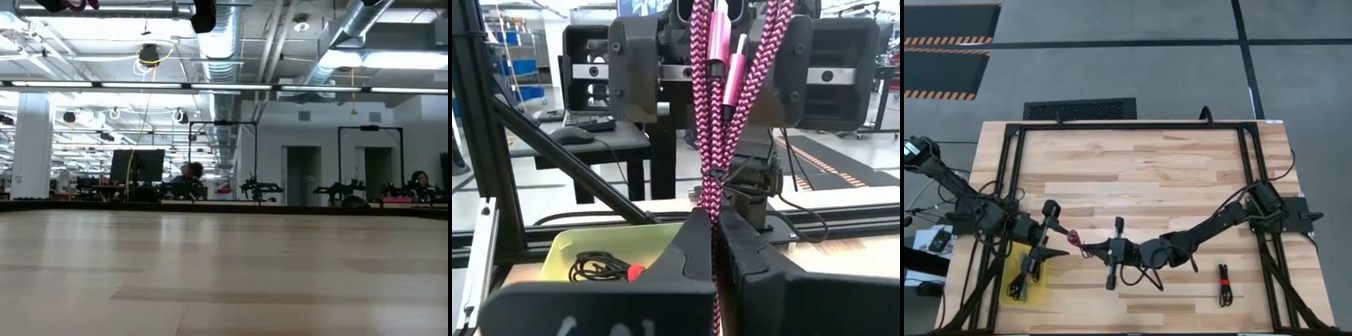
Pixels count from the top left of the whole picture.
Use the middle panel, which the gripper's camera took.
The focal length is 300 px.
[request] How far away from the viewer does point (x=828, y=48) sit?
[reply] 17.5 cm.
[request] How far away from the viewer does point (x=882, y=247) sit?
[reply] 46.4 cm.
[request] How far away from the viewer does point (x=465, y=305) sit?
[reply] 32.4 cm.
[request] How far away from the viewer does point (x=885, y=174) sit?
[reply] 287.5 cm.
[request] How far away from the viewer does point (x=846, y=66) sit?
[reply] 17.6 cm.
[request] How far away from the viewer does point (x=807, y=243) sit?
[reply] 47.3 cm.
